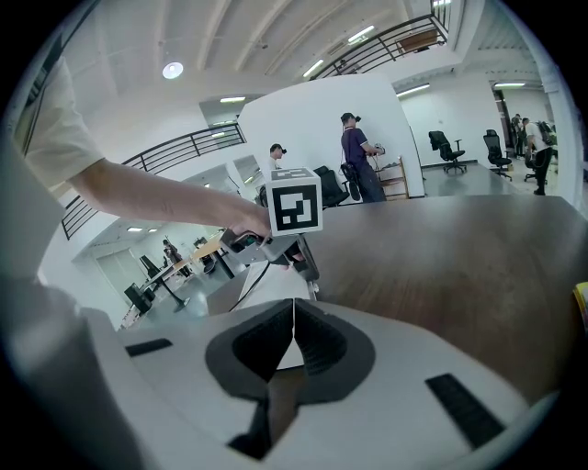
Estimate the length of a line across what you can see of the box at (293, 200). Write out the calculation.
Real size ≈ 6.0 cm
Endpoints: (268, 204), (320, 197)
Apparent size = √((320 - 268)² + (204 - 197)²) = 52 px
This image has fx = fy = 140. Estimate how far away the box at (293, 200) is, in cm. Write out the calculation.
Distance from the camera = focal length · real size / apparent size = 140 · 6.0 / 52 = 16.2 cm
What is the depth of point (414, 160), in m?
1.615
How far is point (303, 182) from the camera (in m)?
0.148
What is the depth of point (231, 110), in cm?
380.9
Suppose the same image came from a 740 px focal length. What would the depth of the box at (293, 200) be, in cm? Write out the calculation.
Distance from the camera = focal length · real size / apparent size = 740 · 6.0 / 52 = 85.4 cm
